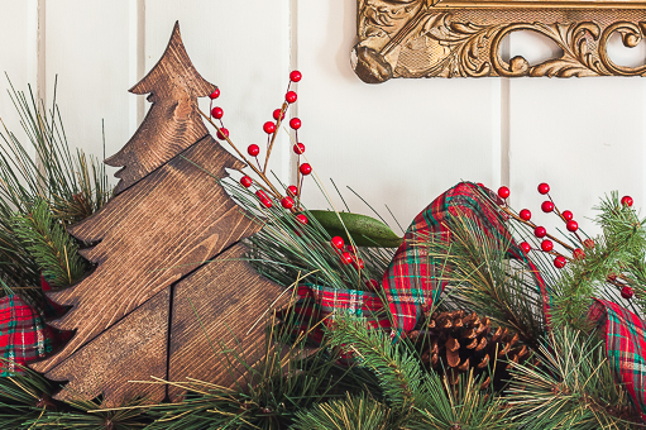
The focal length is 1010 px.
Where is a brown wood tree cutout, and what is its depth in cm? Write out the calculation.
Pixel: (163, 259)
Opposite edges: (144, 400), (178, 24)
Apparent span = √((178 - 144)² + (400 - 24)²) = 378 px
True span ≈ 29.3 cm
Distance = focal length × true span / apparent span = 1010 × 29.3 / 378 = 78.3 cm
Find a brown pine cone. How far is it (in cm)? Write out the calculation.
Pixel: (467, 344)
Opposite edges: (411, 334), (527, 354)
Apparent span = √((527 - 411)² + (354 - 334)²) = 118 px
True span ≈ 9.3 cm
Distance = focal length × true span / apparent span = 1010 × 9.3 / 118 = 79.6 cm
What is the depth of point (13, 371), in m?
0.78
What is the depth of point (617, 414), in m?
0.77
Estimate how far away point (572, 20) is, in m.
0.94
